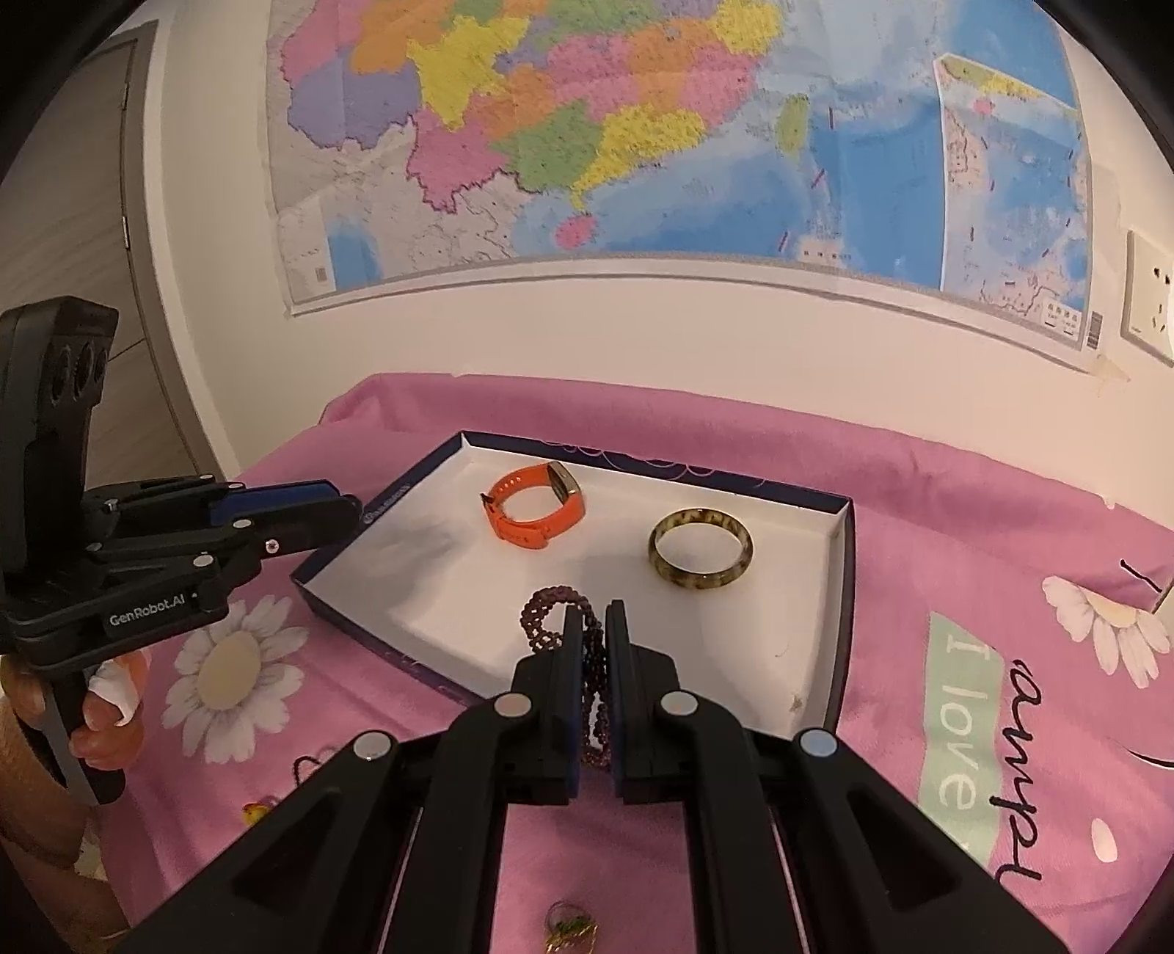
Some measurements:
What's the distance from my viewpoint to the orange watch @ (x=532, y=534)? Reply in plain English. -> Looking through the camera, the orange watch @ (x=532, y=534) is about 27 centimeters away.
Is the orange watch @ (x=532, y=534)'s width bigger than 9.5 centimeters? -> no
